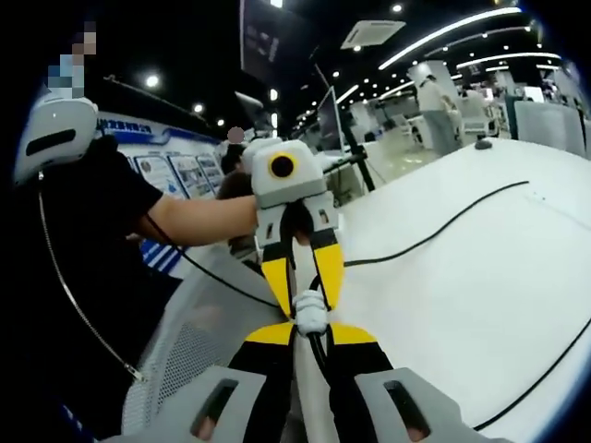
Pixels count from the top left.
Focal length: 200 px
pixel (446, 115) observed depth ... 2211 millimeters
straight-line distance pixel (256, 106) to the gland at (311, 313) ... 1704 millimeters
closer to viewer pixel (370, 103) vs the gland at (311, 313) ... the gland at (311, 313)
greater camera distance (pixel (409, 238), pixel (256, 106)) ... pixel (256, 106)
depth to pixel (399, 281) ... 269 millimeters
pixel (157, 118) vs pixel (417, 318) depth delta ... 1870 millimeters
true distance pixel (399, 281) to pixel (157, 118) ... 3552 millimeters
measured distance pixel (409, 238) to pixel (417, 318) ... 186 millimeters
